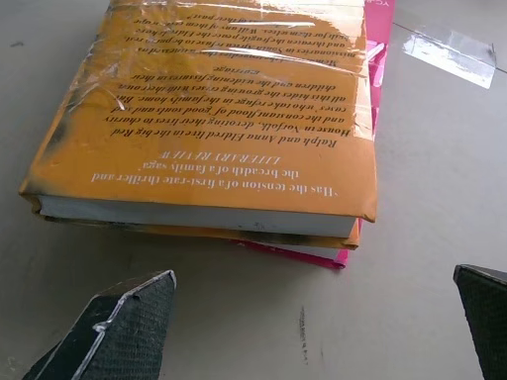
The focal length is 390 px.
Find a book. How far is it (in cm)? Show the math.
Pixel: (227, 108)
Endpoints: (62, 102), (373, 125)
Span in pixels = sqrt((373 - 62)**2 + (125 - 102)**2) = 312 px
True span ~ 12.5 cm
Depth = focal length * true span / span in pixels = 390 * 12.5 / 312 = 15.6 cm
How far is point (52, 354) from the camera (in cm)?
6.4
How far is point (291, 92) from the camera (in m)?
0.161
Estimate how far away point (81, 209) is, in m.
0.143
